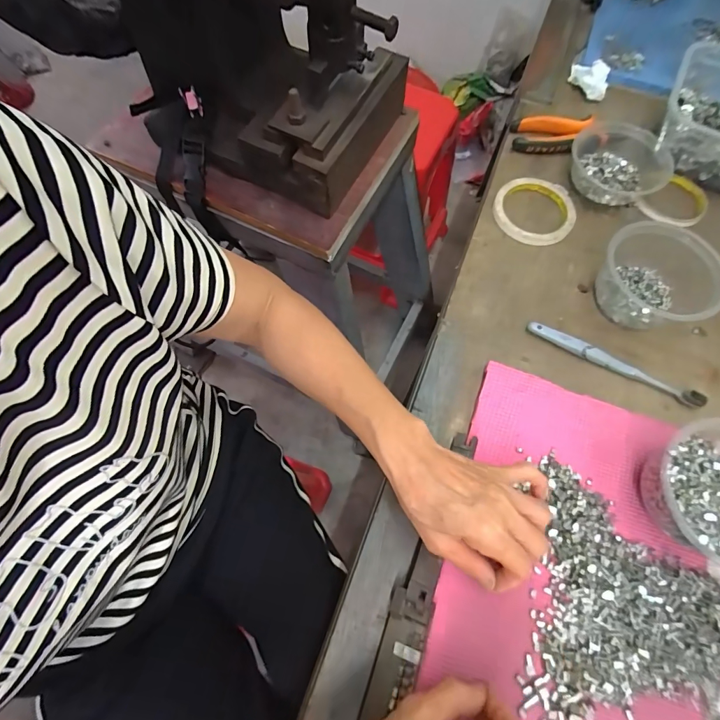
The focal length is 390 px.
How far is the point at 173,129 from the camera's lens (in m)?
0.54

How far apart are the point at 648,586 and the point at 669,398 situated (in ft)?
0.60

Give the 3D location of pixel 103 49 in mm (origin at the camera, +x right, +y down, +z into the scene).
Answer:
(-309, -373, 470)

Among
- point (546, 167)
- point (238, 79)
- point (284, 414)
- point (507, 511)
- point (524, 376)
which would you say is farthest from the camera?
point (284, 414)

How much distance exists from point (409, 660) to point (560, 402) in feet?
0.86

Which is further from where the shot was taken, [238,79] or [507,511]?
[238,79]

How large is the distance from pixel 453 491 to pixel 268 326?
209mm

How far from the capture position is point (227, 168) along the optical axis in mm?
533

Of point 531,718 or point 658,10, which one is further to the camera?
point 658,10

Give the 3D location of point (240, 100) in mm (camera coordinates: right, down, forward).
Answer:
(-150, -325, 491)

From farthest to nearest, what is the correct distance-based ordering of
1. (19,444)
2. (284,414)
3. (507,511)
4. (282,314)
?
(284,414) → (282,314) → (507,511) → (19,444)

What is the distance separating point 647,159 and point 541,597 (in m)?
0.53

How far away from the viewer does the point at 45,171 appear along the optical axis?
18.7 cm

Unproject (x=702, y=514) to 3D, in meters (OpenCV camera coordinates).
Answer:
(0.263, 0.119, 0.302)

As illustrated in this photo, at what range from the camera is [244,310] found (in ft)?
1.13

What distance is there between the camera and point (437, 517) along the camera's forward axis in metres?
0.29

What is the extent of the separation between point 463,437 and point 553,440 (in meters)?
0.09

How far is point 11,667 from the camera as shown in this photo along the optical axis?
0.22 metres

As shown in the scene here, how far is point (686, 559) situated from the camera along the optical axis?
13.30 inches

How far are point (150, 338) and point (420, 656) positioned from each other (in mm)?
305

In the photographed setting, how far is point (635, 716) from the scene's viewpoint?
295 millimetres

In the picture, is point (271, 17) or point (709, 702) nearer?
point (709, 702)

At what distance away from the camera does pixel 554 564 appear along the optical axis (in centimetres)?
33.2
